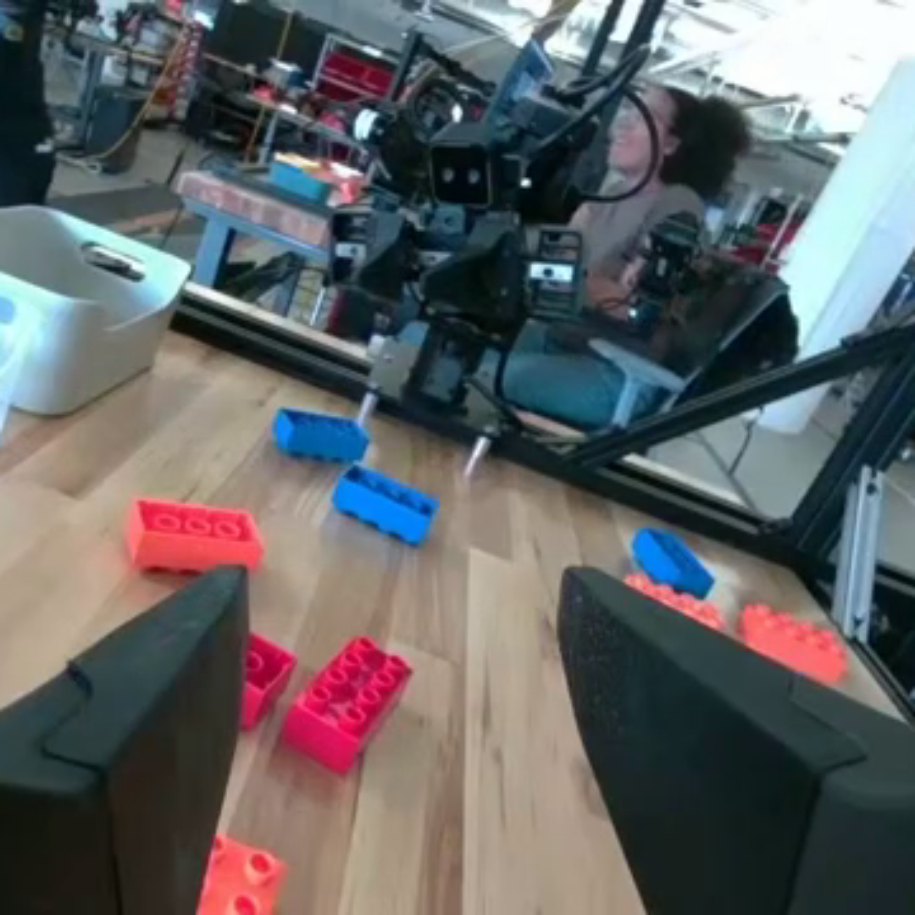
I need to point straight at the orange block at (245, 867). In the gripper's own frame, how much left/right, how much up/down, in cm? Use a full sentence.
The in-plane displacement from the gripper axis to the orange block at (245, 867) amounts to 4.0 cm left and 14.5 cm down.
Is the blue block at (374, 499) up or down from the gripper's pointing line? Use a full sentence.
In gripper coordinates, pointing straight at the blue block at (374, 499) requires the gripper to move down.
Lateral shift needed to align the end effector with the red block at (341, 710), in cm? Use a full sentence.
In the left-right direction, the red block at (341, 710) is displaced from the claw by 1.2 cm left.
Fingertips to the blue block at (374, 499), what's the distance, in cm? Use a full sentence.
Measured from the fingertips, the blue block at (374, 499) is 42.2 cm away.
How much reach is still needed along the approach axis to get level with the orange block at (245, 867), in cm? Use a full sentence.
The axial distance from the jaws to the orange block at (245, 867) is 9.6 cm.
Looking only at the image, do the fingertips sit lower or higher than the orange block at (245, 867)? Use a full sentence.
In the image, the fingertips appear higher than the orange block at (245, 867).
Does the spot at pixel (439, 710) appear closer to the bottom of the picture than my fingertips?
Yes.
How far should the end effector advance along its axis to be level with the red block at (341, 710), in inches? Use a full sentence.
Measured along the approach axis, the fingertips are short of the red block at (341, 710) by 7.2 in.
